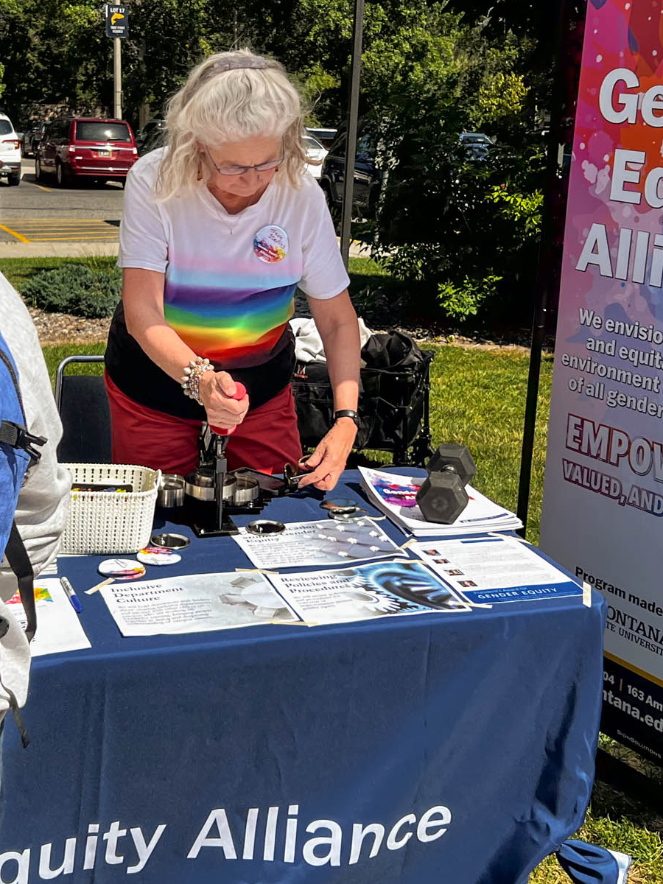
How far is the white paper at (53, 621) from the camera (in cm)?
178.5
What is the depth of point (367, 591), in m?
1.99
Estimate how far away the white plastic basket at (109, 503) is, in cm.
207.6
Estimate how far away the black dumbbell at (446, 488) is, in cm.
230.5
